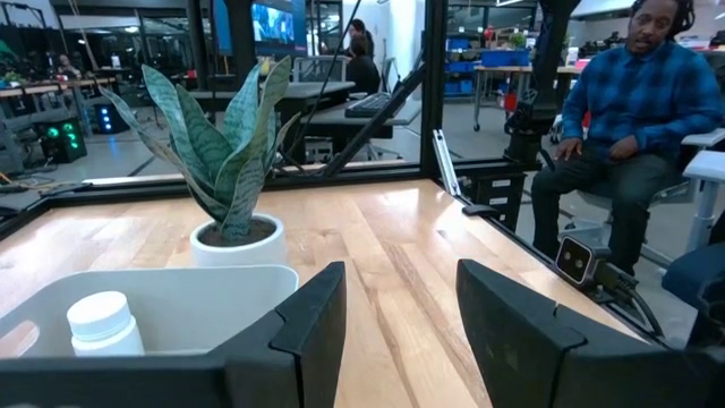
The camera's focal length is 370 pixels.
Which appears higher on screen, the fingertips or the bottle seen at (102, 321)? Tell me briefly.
The fingertips are higher in the picture.
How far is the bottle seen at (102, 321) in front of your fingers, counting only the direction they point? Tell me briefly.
Approximately 11.3 centimetres.
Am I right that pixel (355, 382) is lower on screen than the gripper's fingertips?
Yes.
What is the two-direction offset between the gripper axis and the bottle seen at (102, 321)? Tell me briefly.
Roughly 19.3 centimetres to the left and 10.5 centimetres down.
